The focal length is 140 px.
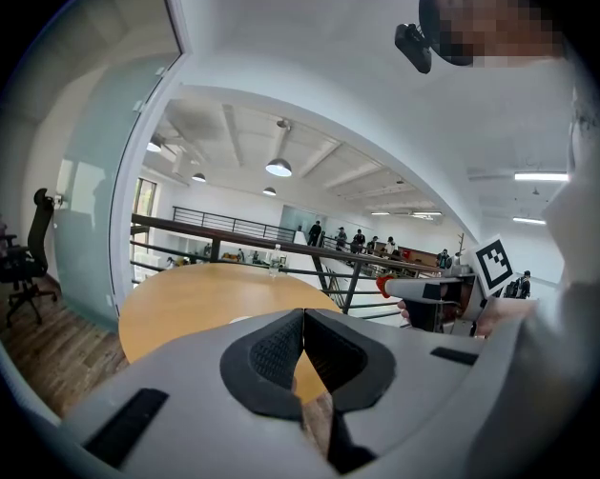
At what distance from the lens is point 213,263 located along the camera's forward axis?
3.333 feet

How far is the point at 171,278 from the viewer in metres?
0.585

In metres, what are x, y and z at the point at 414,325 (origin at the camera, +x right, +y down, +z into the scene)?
(0.173, 0.132, 0.165)

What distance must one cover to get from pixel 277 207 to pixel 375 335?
22.734ft

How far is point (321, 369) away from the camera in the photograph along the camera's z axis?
7.4 cm

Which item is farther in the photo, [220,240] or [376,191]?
[376,191]

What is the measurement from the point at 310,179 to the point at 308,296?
6712 millimetres

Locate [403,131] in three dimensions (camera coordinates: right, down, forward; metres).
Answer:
(1.378, -1.432, 1.377)

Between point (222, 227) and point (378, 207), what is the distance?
755.3 centimetres

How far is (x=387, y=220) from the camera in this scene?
21.388 ft

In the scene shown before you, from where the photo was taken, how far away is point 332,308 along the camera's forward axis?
0.724 metres

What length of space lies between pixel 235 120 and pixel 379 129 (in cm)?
376.0

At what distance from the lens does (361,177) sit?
4999mm

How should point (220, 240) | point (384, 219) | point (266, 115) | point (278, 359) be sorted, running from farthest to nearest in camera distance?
point (384, 219) > point (266, 115) > point (220, 240) > point (278, 359)

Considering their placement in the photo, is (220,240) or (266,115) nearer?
(220,240)

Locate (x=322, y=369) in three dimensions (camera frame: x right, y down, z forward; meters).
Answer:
(0.014, 0.084, 0.073)

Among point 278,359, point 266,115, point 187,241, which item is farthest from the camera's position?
point 187,241

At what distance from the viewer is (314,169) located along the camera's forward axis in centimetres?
565.2

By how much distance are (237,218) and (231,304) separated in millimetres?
6333

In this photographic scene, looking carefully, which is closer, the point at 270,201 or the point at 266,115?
the point at 266,115

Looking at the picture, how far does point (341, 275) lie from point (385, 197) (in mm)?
5917

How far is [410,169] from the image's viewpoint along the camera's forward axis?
4.791 feet

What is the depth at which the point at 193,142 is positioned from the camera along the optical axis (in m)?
3.822
